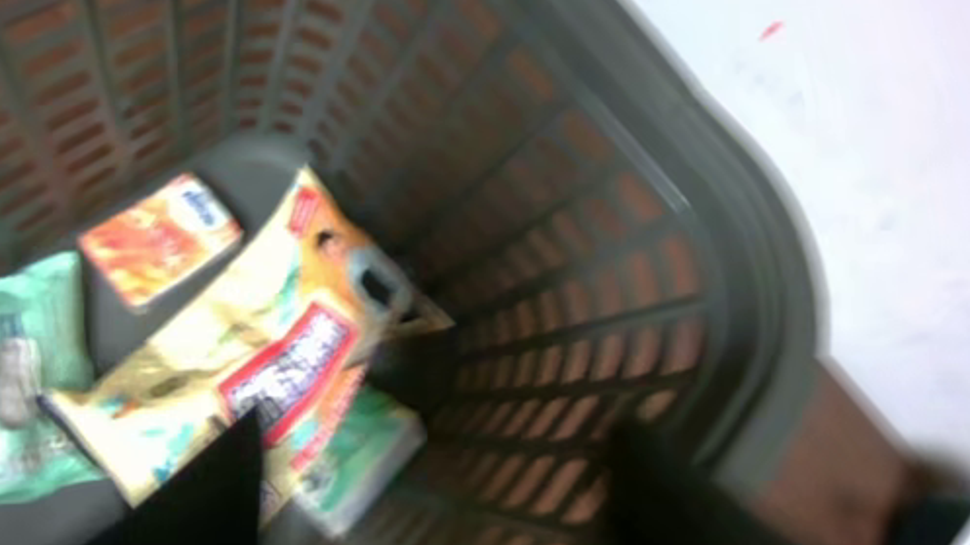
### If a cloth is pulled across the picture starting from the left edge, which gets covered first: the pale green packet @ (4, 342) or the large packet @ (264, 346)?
the pale green packet

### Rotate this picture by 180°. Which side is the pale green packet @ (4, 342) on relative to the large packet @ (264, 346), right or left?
right

